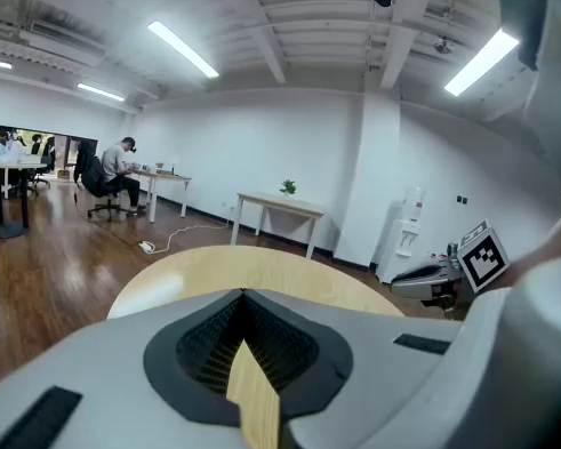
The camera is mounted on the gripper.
Query: Determine whether the surface at 269,231 is located at a distance greater than 2 metres from the camera. Yes or no?
Result: Yes.
Query: How far is the surface at 325,62 from me, looking through this camera in m?
Result: About 1.91 metres.
Query: Say how far the surface at 205,238 is from the surface at 139,80. (in m)
Result: About 3.92 metres.
Query: Estimate the distance from the camera to the surface at 350,56. (in m)
Result: About 1.69 metres.
Query: From the camera, how far is the surface at 205,238 in m?
Result: About 2.22 metres.
Query: Camera distance of the surface at 139,80 in m?
Result: About 2.22 metres.
Query: If I'm looking through this camera, how far away is the surface at 277,94 in m?
Result: About 2.40 metres.
Query: Find out if the surface at 336,261 is farther than 3.6 metres from the camera
Yes or no?
Result: No.
